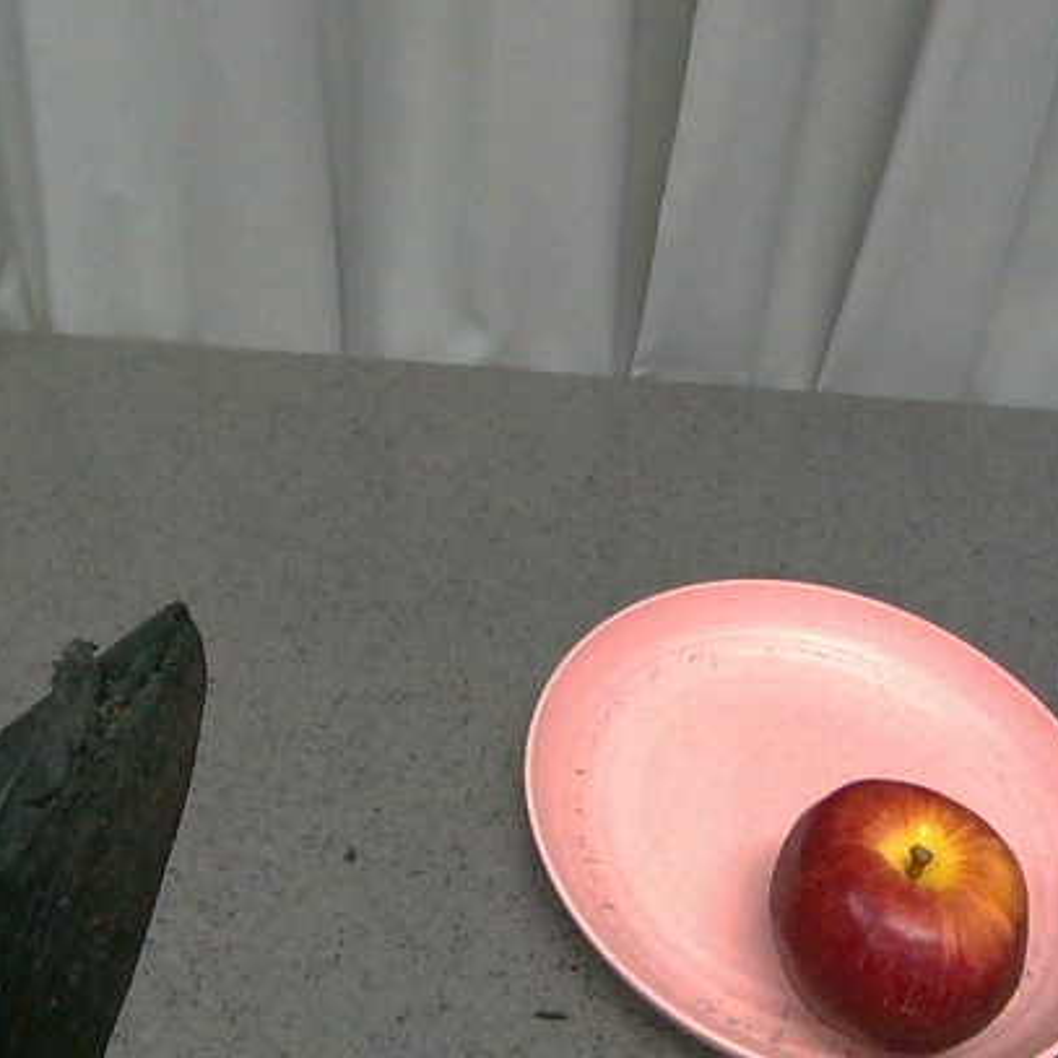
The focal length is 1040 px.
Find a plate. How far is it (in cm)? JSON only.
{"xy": [718, 705], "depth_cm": 45.7}
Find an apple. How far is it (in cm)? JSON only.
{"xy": [898, 895], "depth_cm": 30.6}
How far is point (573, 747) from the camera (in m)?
0.42
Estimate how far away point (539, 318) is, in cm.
69.4
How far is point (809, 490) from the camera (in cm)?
61.3
